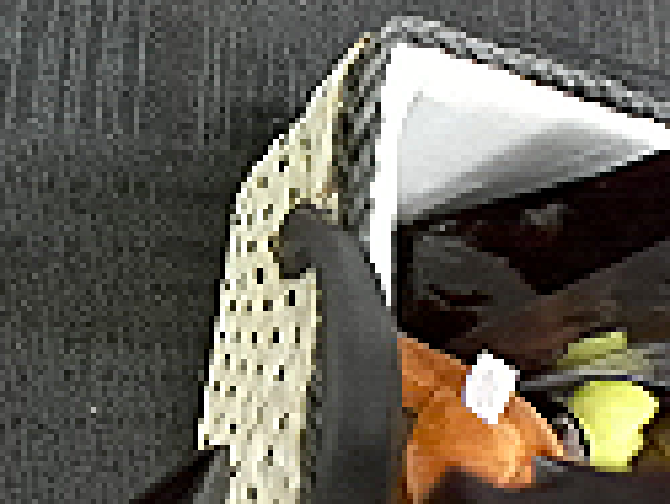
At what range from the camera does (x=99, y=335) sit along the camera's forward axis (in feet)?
0.86

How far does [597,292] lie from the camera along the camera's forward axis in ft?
0.62

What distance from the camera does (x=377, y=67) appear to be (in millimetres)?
157

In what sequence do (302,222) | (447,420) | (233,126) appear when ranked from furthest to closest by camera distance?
(233,126)
(447,420)
(302,222)

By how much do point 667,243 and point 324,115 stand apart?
118 millimetres

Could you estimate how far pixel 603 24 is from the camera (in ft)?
1.68

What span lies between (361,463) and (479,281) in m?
0.18

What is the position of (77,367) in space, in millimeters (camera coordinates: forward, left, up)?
(254, 144, -64)

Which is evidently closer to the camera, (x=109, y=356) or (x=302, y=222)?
(x=302, y=222)

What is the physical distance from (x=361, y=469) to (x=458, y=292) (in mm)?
188

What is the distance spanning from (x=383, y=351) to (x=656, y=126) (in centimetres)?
17.2

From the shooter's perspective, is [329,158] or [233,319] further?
[233,319]

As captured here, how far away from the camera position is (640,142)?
0.673ft

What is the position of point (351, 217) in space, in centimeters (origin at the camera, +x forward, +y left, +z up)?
(15.6, -0.5, 1.1)

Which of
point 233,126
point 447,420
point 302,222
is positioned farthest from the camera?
point 233,126

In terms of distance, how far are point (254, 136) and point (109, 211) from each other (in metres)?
0.11

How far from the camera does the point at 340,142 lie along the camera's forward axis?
0.540ft

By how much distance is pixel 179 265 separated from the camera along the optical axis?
28.8 cm

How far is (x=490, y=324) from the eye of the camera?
0.23 meters

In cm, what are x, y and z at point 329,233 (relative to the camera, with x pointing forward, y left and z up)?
(13.1, 0.2, 0.5)

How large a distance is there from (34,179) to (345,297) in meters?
0.24

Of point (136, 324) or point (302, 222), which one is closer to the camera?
point (302, 222)

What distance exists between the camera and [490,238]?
0.25 metres
